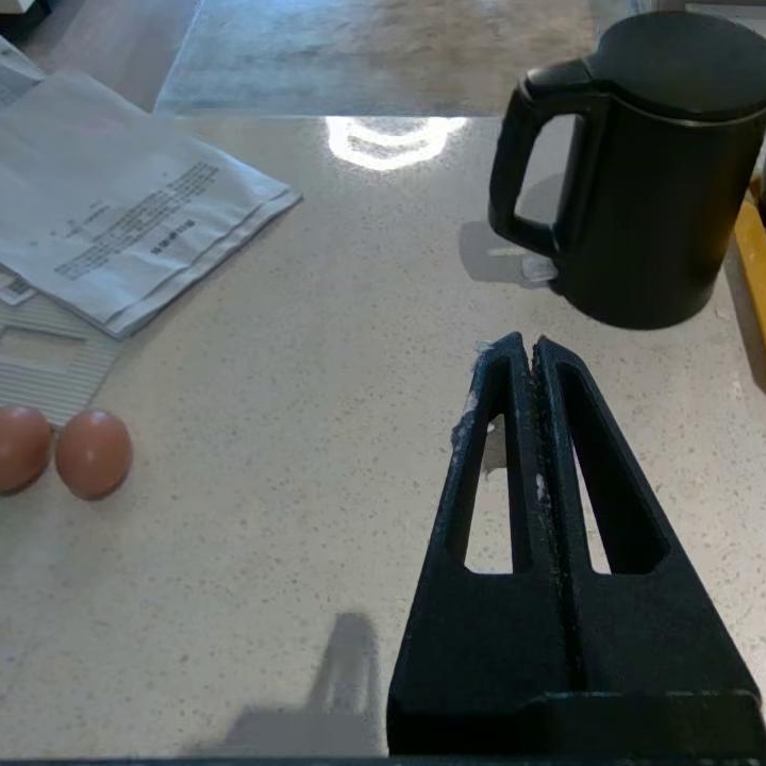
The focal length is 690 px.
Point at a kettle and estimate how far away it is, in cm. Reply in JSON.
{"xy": [673, 92], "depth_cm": 41.1}
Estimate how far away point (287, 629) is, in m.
0.418
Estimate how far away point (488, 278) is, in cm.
58.5
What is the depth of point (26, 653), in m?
0.411
